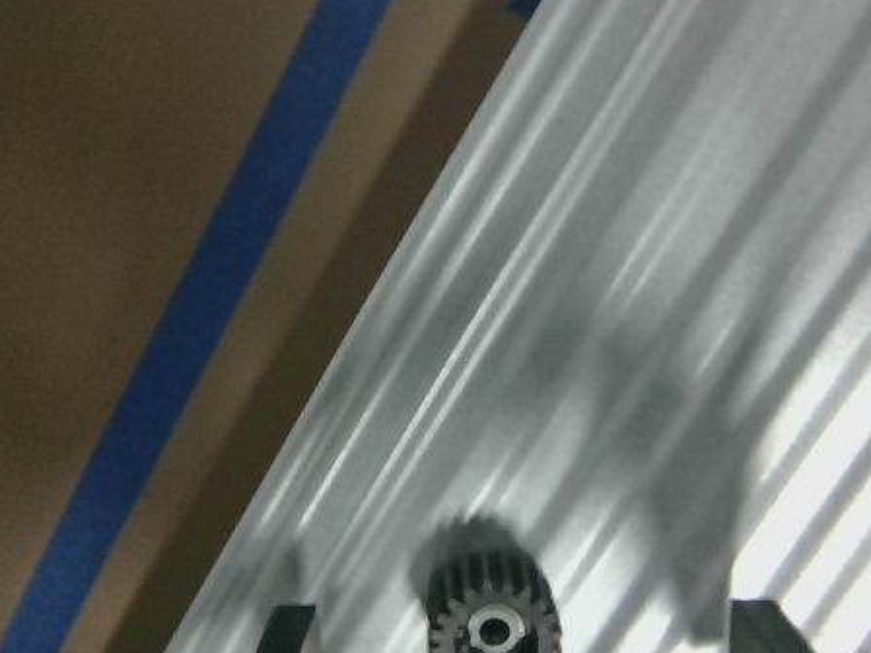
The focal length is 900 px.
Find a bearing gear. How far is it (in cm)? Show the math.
Location: (496, 632)
Endpoints: (429, 629), (559, 620)
Size in the image = √((559 - 429)² + (629 - 620)²) = 130 px
Actual size ≈ 2.1 cm
Depth = focal length · actual size / size in the image = 900 · 2.1 / 130 = 14.5 cm
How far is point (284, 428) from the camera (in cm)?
15.1
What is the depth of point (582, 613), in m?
0.156
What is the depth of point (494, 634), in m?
0.148
